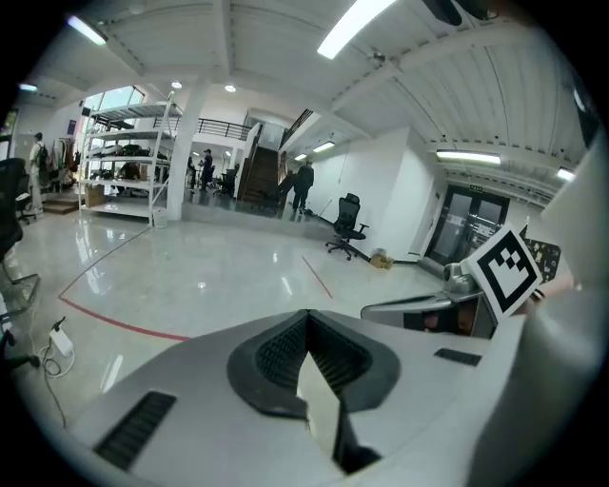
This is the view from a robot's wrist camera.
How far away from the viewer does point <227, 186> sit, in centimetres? about 436.4 centimetres
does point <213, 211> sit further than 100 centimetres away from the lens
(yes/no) yes
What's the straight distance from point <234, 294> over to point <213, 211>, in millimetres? about 1946 millimetres
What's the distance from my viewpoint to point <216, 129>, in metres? about 5.549 metres
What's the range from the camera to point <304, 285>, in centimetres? about 141.1 centimetres
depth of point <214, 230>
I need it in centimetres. about 210.2 centimetres
